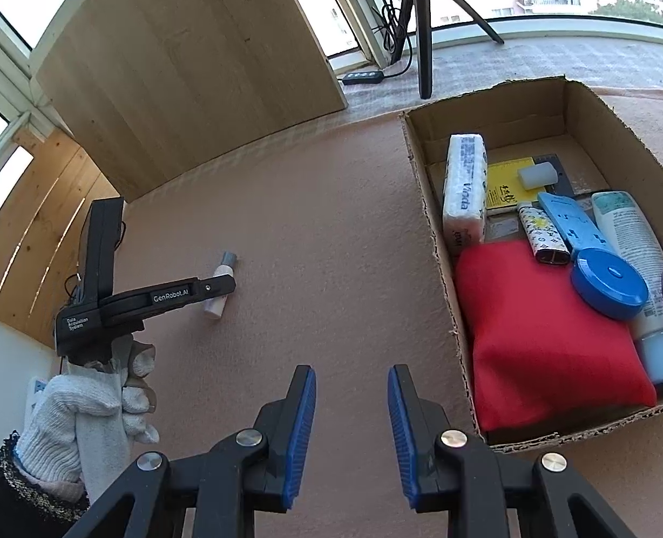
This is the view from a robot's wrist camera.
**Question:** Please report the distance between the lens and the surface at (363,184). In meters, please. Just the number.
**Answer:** 0.329

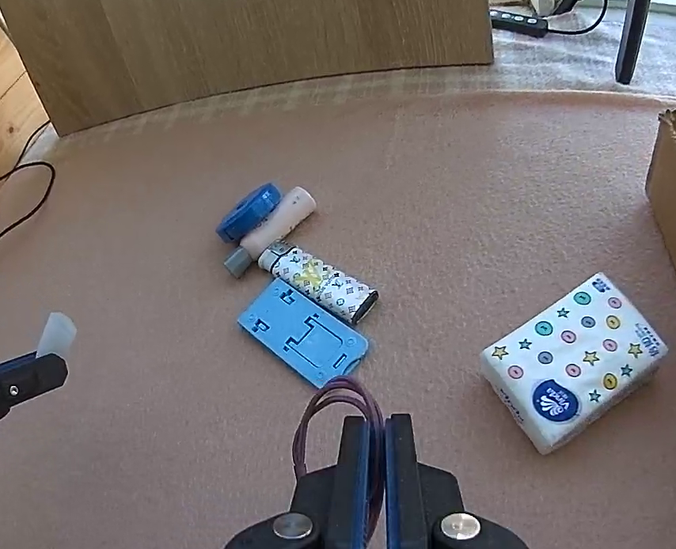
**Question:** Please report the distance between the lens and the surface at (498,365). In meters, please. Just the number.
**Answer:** 0.205

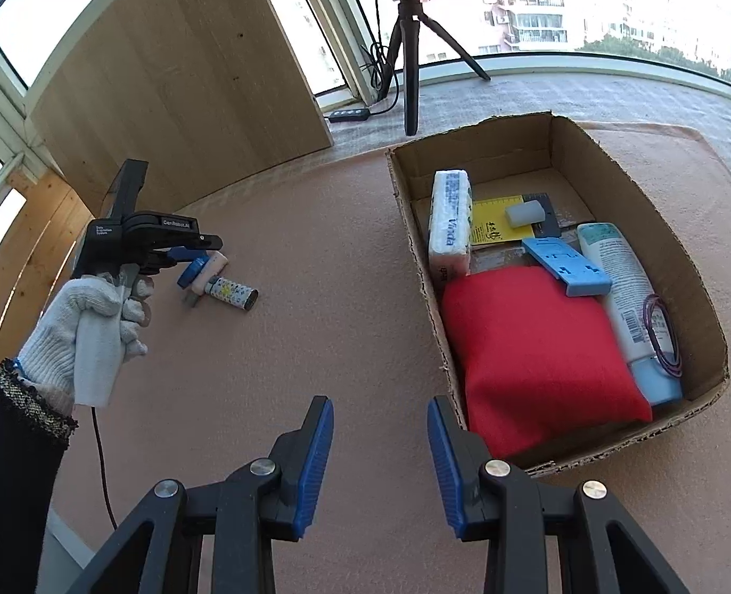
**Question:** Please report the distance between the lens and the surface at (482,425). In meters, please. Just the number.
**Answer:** 0.138

